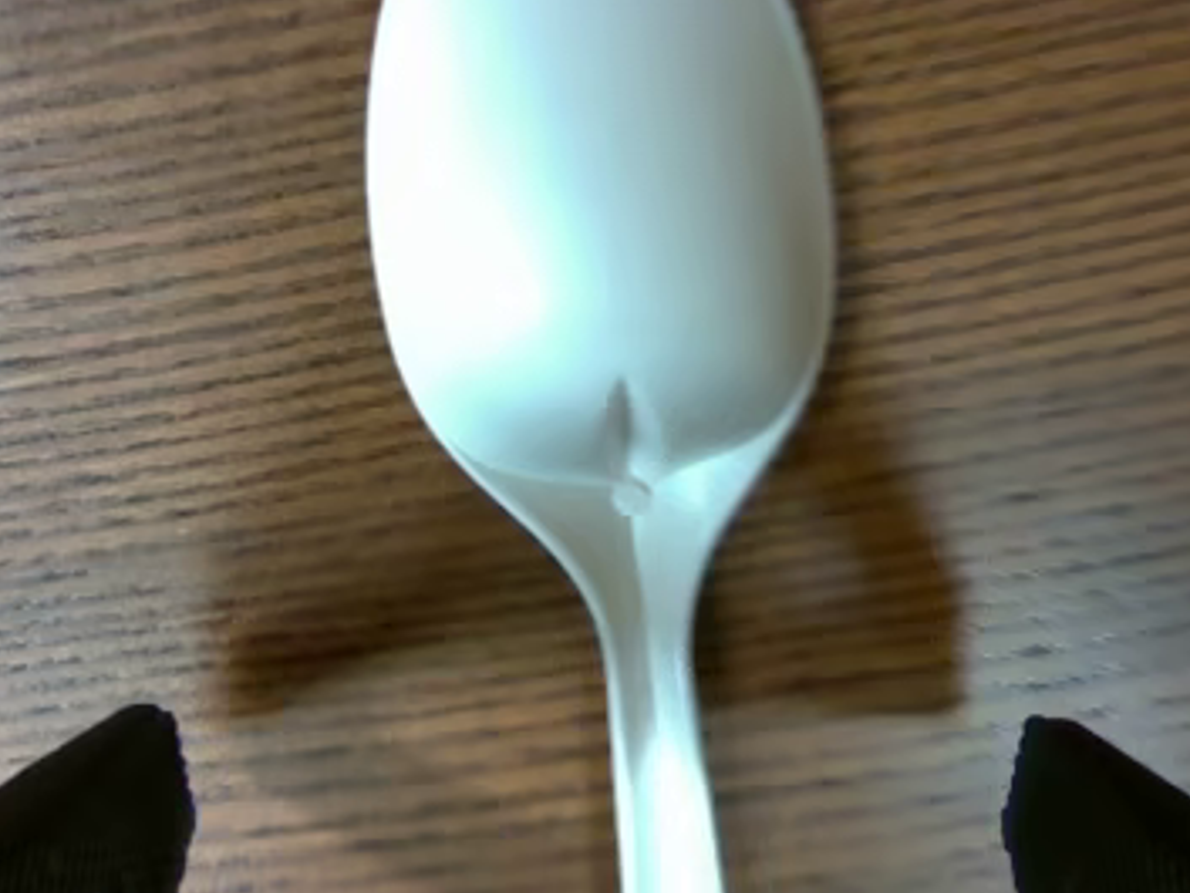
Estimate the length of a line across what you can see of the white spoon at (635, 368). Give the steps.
True span ≈ 3.5 cm
Endpoints: (402, 368), (817, 368)
Span in pixels = 817 - 402 = 415 px
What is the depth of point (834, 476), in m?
0.10
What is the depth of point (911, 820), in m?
0.11
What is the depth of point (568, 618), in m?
0.10
